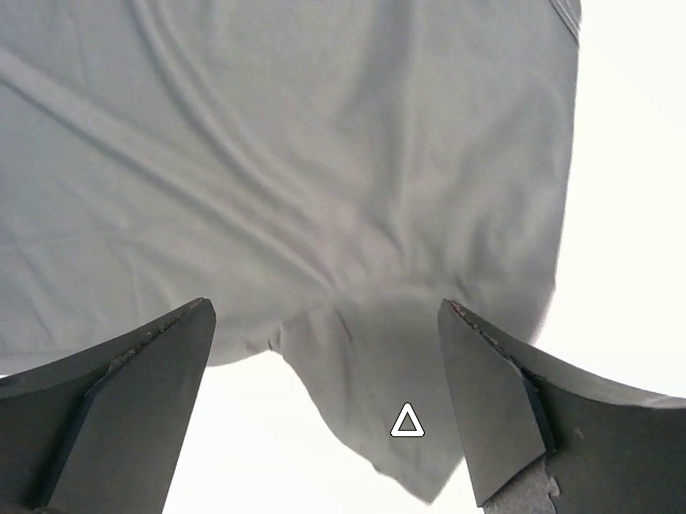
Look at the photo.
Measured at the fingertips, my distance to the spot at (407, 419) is 15.6 cm.
